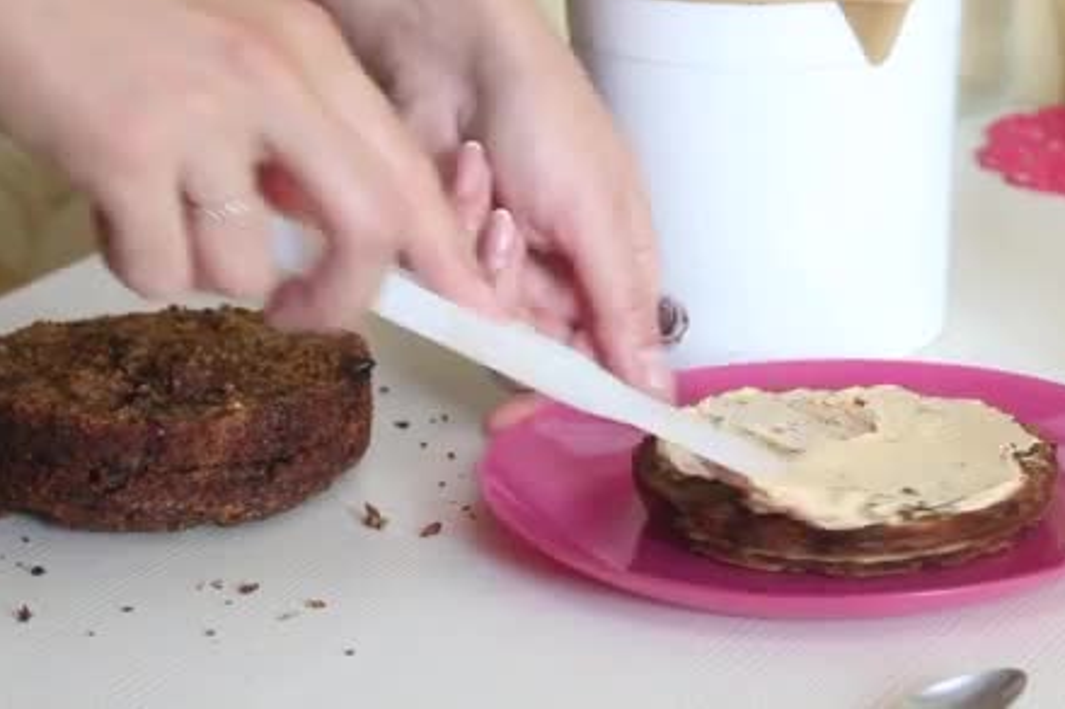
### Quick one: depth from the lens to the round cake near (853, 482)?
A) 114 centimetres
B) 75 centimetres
A)

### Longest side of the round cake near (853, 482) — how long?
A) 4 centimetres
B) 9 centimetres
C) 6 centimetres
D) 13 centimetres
D)

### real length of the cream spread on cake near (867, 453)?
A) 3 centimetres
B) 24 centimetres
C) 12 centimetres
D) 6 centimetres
C)

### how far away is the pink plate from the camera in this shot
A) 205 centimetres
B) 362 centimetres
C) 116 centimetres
C)

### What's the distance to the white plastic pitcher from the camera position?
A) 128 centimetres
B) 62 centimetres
A)

